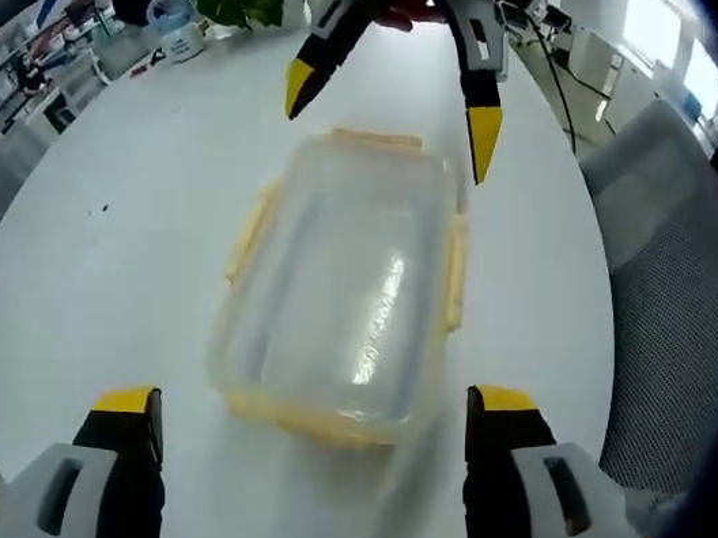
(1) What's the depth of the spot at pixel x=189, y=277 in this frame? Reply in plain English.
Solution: The spot at pixel x=189, y=277 has a depth from the camera of 215 millimetres.
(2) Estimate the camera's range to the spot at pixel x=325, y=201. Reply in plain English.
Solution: The camera's distance to the spot at pixel x=325, y=201 comes out to 245 millimetres.
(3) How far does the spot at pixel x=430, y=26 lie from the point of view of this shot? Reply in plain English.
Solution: The scene depth at the spot at pixel x=430, y=26 is 489 millimetres.
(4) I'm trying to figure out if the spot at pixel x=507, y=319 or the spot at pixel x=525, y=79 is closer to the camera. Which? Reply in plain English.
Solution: When the spot at pixel x=507, y=319 and the spot at pixel x=525, y=79 are compared by distance to the camera, the closer is the spot at pixel x=507, y=319.
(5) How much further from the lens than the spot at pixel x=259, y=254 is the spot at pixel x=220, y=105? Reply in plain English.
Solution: Relative to the camera, the spot at pixel x=220, y=105 is deeper than the spot at pixel x=259, y=254 by 115 millimetres.
